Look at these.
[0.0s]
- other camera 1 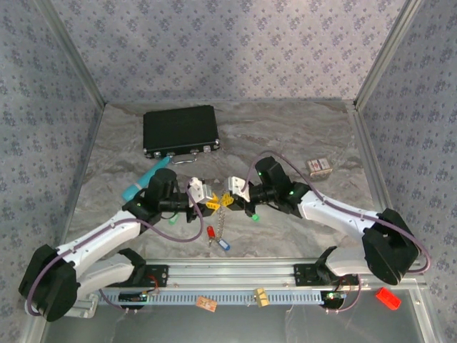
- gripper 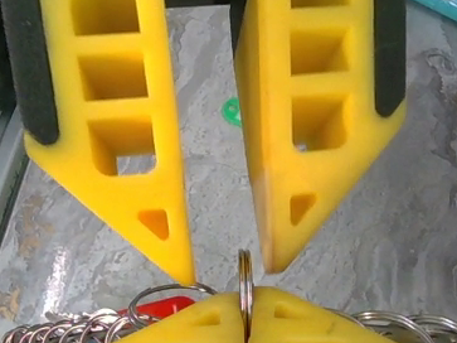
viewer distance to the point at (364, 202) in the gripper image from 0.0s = 29.1 centimeters
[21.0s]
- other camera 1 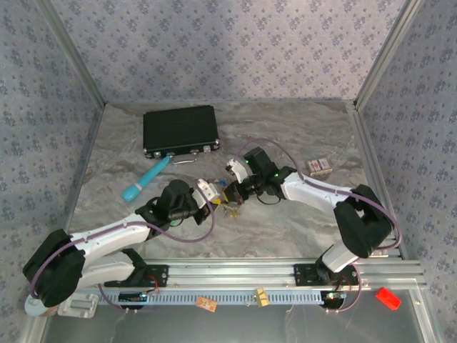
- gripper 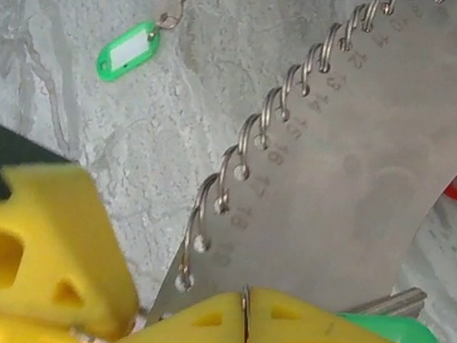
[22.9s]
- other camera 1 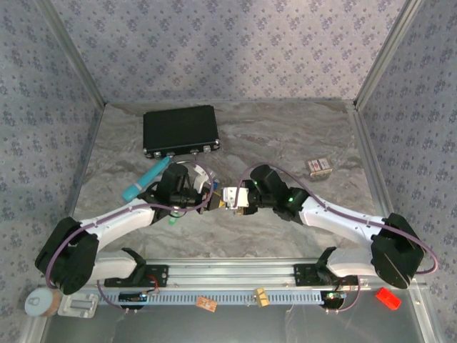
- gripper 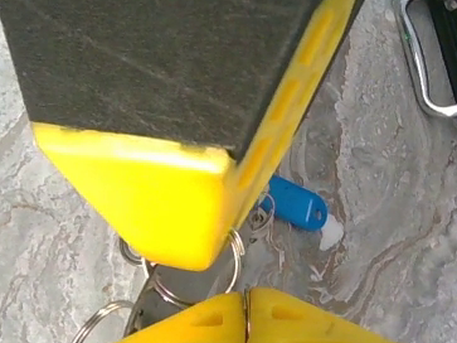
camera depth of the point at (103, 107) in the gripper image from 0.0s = 8.2 centimeters
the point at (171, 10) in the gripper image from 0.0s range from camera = 38.5 centimeters
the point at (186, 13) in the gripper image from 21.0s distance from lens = 25.3 centimeters
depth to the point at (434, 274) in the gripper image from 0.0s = 26.7 centimeters
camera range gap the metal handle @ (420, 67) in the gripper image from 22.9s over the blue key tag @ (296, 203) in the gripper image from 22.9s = 8.4 centimeters
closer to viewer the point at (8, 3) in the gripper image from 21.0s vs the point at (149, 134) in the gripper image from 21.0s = the point at (149, 134) in the gripper image from 21.0s
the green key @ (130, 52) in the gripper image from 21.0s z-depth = 27.0 centimeters
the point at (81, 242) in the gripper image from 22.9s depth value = 21.9 centimeters
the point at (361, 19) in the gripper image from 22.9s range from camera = 34.3 centimeters
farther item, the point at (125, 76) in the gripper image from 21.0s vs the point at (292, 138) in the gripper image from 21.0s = the point at (125, 76) in the gripper image from 21.0s
